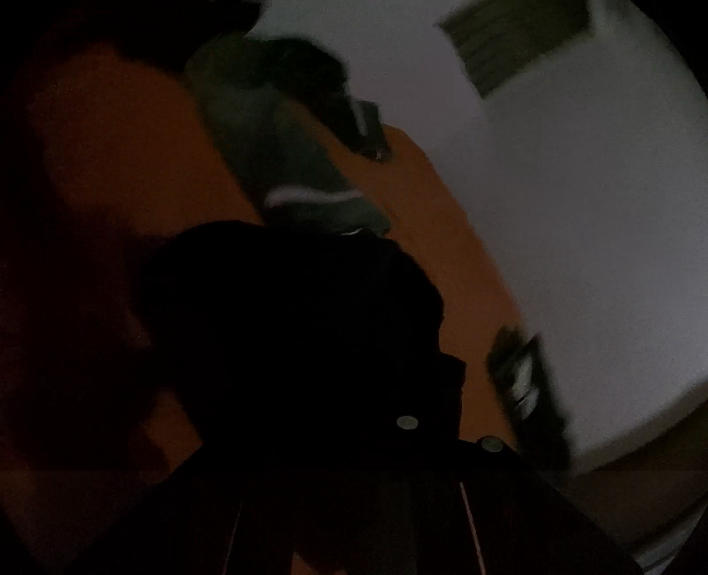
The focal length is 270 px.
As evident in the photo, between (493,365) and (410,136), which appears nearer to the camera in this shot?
(493,365)

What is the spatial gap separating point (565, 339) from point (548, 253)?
34.9cm

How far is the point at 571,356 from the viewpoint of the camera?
2.732ft

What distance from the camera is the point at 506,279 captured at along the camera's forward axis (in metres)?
0.973

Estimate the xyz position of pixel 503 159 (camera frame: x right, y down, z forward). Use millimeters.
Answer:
(644, -592, 939)

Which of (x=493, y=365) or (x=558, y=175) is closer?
(x=493, y=365)

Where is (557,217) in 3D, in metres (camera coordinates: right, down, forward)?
(0.800, -0.313, 0.821)

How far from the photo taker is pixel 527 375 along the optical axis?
1.452ft

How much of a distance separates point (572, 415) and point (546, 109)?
4.482ft

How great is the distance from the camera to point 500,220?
0.967 meters

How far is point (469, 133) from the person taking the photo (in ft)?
3.341

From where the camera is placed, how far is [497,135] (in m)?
0.943

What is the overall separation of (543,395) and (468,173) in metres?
0.954

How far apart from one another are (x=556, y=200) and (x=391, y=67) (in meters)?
0.801

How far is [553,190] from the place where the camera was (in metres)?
0.817

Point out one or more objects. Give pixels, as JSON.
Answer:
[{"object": "wall vent", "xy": [517, 40]}, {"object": "black garment", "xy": [288, 332]}, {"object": "orange bed", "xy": [132, 176]}]

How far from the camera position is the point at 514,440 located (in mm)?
397
